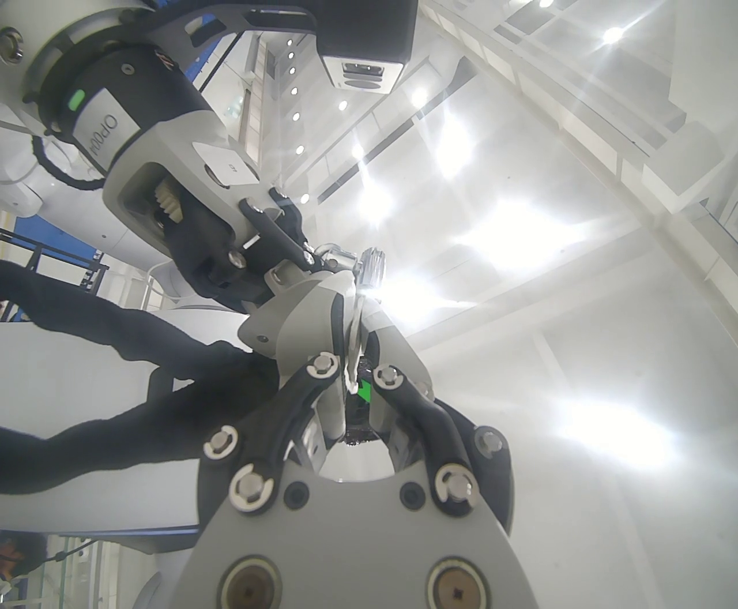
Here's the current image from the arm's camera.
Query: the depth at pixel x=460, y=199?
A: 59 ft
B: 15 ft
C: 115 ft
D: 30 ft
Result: B
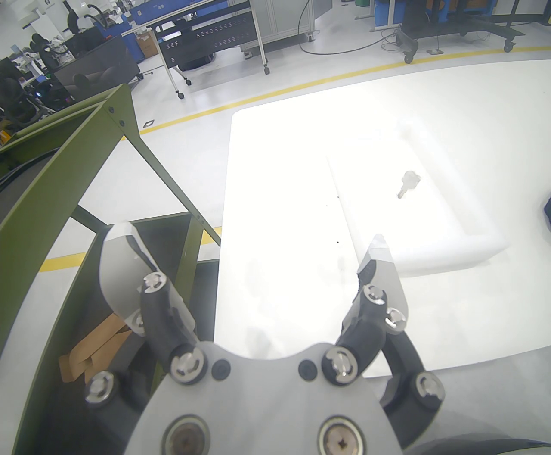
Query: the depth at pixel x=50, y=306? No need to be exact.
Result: 4 ft.
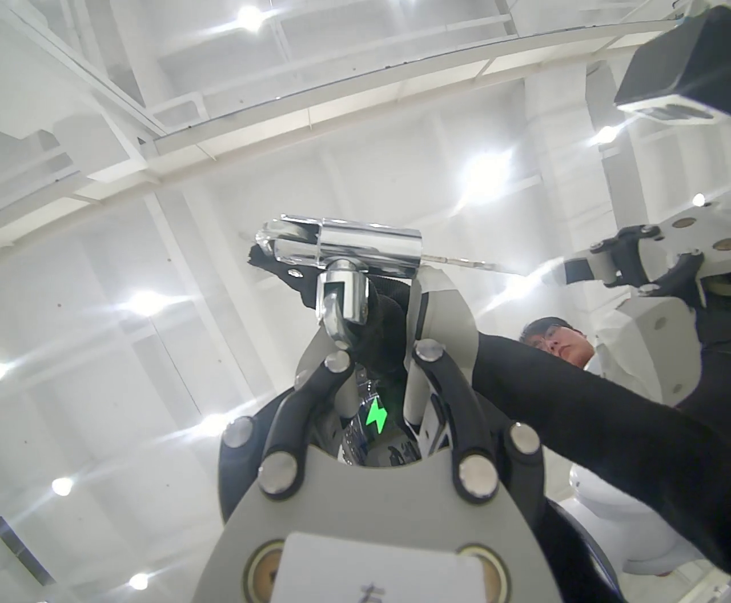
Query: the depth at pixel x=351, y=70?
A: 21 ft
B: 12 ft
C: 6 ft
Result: B
